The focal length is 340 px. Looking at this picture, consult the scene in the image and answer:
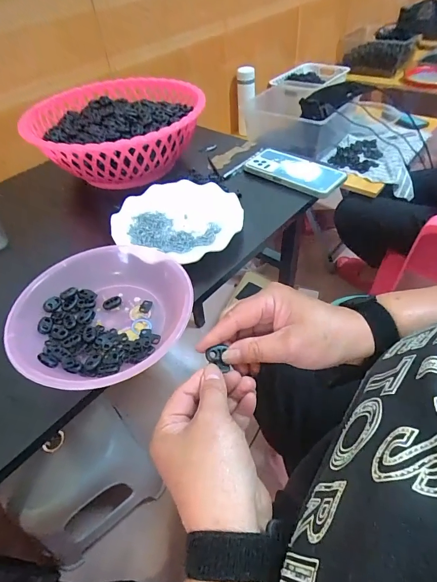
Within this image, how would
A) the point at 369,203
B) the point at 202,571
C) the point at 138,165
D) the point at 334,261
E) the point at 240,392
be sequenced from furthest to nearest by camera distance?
the point at 334,261
the point at 369,203
the point at 138,165
the point at 240,392
the point at 202,571

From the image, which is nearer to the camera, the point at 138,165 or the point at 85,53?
the point at 138,165

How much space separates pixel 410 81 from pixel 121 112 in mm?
1459

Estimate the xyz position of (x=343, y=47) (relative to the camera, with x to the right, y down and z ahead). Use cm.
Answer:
(56.5, -110.4, 156.0)

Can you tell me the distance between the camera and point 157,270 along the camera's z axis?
42.7 centimetres

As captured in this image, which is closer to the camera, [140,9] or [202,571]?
[202,571]

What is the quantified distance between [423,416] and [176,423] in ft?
0.529

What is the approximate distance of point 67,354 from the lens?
360mm

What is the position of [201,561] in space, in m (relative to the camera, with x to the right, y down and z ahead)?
(-0.009, 0.149, 0.189)

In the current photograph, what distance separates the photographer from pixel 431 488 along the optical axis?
0.460 ft

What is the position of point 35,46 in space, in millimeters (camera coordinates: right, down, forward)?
(-387, -519, 729)

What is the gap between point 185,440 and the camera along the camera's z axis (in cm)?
22.9

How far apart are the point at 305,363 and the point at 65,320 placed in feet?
0.899

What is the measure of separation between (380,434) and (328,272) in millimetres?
1263

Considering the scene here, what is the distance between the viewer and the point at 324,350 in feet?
0.882

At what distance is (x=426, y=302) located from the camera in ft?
0.991

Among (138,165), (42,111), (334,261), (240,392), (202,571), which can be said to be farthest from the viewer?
(334,261)

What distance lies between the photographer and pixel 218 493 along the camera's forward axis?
20.4 centimetres

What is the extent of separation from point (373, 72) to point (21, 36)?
57.28 inches

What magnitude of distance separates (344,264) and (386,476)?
131.1 centimetres

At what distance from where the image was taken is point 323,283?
1.375 metres

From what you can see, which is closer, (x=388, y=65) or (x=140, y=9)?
(x=140, y=9)

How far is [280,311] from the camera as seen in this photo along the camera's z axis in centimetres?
28.3
